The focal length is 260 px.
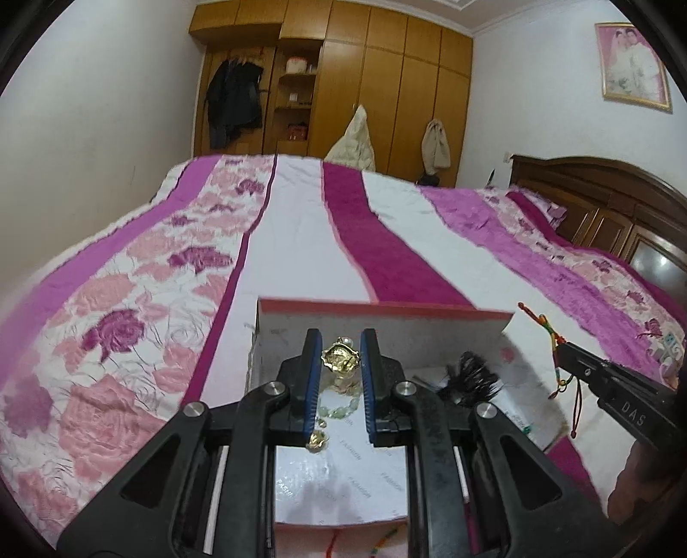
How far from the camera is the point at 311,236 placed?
603 mm

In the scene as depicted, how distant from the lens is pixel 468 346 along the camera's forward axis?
272 millimetres

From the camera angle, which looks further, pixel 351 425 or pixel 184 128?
pixel 184 128

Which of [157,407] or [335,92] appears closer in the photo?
[157,407]

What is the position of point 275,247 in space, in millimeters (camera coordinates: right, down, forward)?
(-127, -51, 512)

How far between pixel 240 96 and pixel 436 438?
3109mm

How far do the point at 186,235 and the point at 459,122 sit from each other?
2844 mm

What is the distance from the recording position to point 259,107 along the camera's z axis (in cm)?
238.6

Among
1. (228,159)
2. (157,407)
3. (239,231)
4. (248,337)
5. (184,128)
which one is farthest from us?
(184,128)

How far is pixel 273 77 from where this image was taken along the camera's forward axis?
2.28 meters

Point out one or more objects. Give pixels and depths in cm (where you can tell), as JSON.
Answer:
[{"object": "box", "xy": [450, 318], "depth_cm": 24.4}, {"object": "wardrobe", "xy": [386, 87], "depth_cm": 205.3}, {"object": "gold brooch", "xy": [341, 359], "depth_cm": 11.7}, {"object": "headboard", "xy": [622, 204]}, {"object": "pale green bead bracelet", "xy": [342, 410]}, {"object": "bed", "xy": [300, 241], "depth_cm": 56.8}]

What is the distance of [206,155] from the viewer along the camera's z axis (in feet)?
8.54

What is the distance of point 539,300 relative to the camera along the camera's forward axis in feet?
1.53

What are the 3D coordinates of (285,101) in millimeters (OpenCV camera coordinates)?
(-594, -1907, 2422)

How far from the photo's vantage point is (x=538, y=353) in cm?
30.1

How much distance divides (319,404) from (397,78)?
2770 millimetres

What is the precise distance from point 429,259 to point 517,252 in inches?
18.67

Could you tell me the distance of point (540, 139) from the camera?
1.35 m
